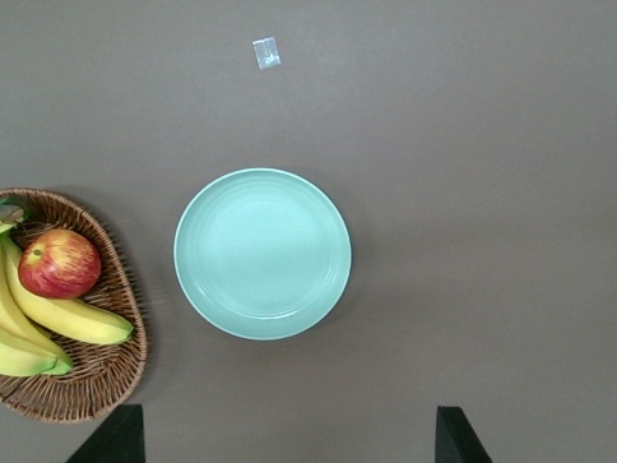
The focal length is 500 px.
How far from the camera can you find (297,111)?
551mm

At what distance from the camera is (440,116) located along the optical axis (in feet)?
1.806

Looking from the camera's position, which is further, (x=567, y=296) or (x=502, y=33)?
(x=567, y=296)

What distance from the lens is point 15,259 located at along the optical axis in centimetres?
54.2

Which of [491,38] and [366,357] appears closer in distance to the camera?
[491,38]

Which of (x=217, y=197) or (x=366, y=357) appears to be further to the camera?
(x=366, y=357)

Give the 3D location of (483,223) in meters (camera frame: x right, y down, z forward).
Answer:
(0.205, -0.009, 0.572)

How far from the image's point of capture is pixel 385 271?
0.584 meters

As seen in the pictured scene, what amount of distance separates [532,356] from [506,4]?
413 mm

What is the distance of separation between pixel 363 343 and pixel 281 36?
36.7cm

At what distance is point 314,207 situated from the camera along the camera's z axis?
0.563 m

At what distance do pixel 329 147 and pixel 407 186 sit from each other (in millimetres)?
100

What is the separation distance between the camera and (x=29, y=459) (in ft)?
2.065

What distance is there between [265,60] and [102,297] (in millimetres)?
330

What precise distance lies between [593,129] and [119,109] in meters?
0.536

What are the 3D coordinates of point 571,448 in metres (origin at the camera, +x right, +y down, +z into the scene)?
(0.339, 0.279, 0.623)

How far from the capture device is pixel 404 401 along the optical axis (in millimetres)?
613

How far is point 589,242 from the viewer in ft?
1.889

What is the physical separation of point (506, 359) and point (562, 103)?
310 millimetres

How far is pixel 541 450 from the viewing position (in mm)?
624

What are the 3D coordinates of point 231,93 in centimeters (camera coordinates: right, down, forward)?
(-8.5, -15.2, 54.8)
